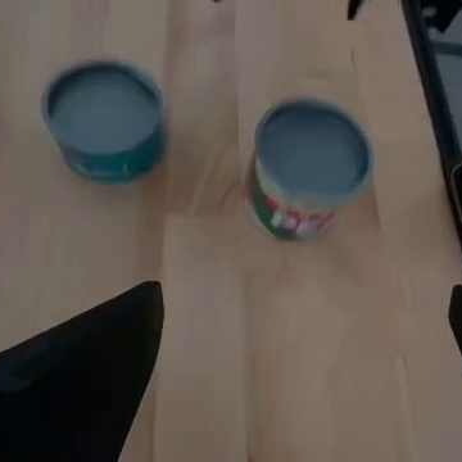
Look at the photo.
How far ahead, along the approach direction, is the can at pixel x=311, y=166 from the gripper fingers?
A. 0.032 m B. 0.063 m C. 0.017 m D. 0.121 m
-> D
